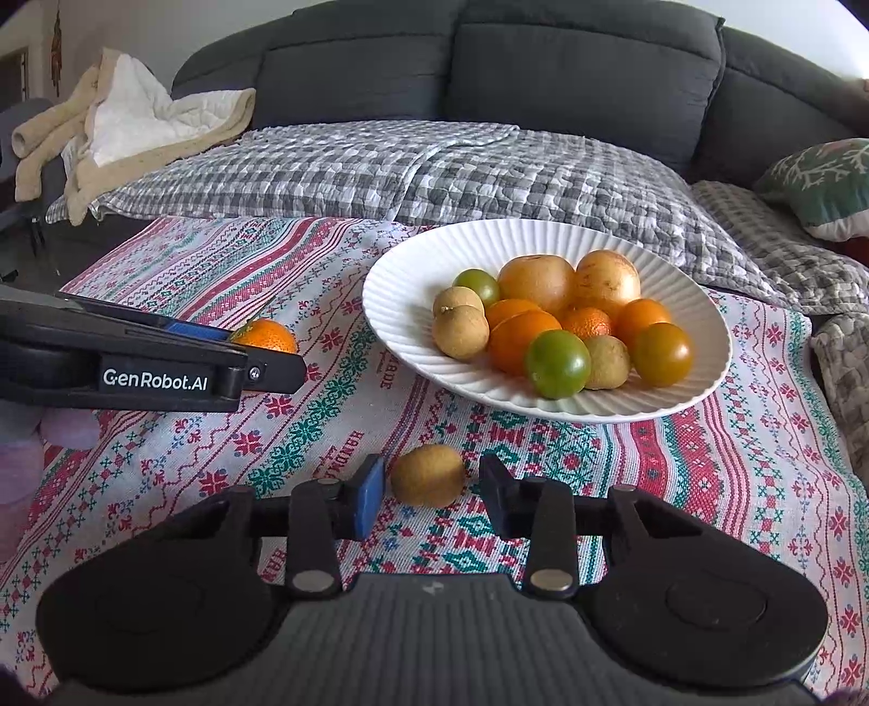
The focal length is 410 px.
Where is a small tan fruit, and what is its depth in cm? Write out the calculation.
Position in the image: (427, 476)
Edge pixels: (427, 445), (427, 506)
Apparent span = 506 − 445 = 61 px
Actual span ≈ 2.4 cm
Depth = focal length × actual span / apparent span = 410 × 2.4 / 61 = 16.1 cm
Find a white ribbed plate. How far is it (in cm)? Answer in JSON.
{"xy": [402, 285], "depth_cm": 23.8}
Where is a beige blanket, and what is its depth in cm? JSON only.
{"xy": [125, 128], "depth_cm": 74.3}
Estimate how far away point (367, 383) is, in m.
0.216
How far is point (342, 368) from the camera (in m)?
0.227
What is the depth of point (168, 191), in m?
0.502
